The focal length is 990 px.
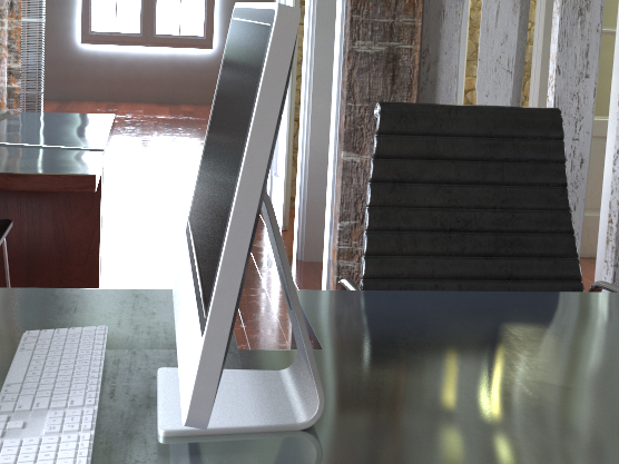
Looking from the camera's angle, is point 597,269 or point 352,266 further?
point 597,269

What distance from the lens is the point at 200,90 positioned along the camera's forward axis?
472 inches

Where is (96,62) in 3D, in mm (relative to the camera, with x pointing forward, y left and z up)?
(11712, 2577, 2038)

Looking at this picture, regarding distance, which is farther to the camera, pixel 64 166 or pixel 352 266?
pixel 64 166

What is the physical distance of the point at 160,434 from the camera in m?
1.12

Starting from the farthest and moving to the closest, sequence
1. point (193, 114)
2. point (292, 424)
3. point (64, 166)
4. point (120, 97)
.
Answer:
1. point (120, 97)
2. point (193, 114)
3. point (64, 166)
4. point (292, 424)

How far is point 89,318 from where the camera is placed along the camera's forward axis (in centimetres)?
150

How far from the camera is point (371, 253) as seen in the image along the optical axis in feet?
6.86

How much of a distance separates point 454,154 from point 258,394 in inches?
40.8

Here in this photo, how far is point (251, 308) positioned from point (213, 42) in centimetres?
819

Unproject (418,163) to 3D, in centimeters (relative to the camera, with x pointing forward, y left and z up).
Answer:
(212, -23, 15)

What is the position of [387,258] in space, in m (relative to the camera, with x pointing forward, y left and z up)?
(2.09, -0.16, -0.05)

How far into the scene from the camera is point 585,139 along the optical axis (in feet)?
8.33

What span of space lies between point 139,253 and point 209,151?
3619 millimetres

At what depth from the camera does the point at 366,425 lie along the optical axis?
118cm

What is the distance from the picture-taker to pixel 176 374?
50.6 inches

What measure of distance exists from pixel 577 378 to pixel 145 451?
612 mm

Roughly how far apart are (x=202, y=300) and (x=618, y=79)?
3446mm

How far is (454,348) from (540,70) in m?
3.69

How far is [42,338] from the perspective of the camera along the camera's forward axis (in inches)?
54.1

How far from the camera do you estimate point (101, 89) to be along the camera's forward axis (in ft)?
38.7

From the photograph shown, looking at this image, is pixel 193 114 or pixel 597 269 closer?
pixel 597 269

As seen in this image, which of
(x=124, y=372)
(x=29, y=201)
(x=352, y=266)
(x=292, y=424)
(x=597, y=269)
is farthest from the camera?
(x=597, y=269)
